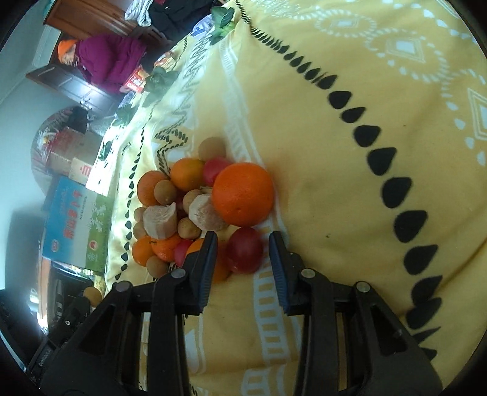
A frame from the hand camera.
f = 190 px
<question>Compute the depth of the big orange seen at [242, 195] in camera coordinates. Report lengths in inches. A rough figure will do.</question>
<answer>4 in</answer>
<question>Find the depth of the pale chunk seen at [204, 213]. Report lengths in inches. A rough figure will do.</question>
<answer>5 in</answer>
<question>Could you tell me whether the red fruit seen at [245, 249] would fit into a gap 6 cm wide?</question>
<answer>Yes</answer>
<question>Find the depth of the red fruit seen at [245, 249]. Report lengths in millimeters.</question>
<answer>108 mm</answer>
